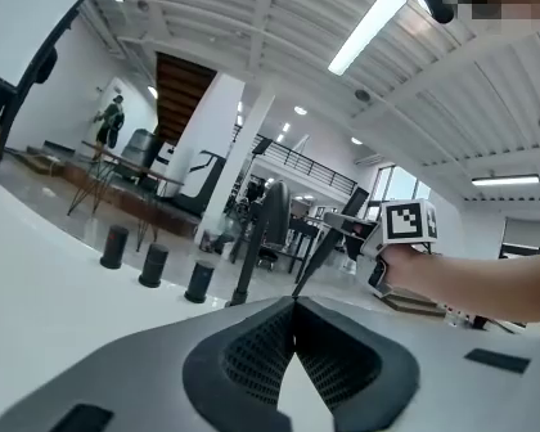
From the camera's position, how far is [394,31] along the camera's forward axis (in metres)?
1.211

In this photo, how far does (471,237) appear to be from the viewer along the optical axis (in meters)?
3.274

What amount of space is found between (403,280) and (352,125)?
3.474 m

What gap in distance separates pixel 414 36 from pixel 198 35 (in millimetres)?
3098

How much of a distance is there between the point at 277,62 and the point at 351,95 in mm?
1285

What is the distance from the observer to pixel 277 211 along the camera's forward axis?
0.834 ft

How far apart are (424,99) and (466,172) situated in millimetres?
1821

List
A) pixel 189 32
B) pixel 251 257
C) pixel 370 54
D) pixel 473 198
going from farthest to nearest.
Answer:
pixel 473 198 → pixel 189 32 → pixel 370 54 → pixel 251 257

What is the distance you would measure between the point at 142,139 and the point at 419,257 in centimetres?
459.4

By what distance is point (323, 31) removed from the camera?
5.338ft

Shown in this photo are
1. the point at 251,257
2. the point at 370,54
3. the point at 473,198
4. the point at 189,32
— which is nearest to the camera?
the point at 251,257

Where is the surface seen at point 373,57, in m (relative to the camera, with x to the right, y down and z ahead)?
(1.180, -1.879, 1.661)

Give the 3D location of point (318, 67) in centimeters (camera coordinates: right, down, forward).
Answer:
(64.1, -211.6, 225.5)

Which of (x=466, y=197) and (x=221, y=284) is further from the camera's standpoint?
(x=466, y=197)

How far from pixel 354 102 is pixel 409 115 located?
909 millimetres

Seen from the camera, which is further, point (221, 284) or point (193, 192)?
point (193, 192)

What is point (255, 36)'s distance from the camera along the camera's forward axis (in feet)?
6.375

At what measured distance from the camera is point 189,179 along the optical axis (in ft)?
10.265

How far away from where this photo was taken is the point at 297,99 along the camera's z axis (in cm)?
285.8

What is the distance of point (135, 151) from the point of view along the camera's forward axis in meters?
3.447

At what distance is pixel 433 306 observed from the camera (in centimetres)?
325.5

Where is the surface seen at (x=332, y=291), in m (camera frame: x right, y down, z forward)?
(0.993, 1.248, 2.978)
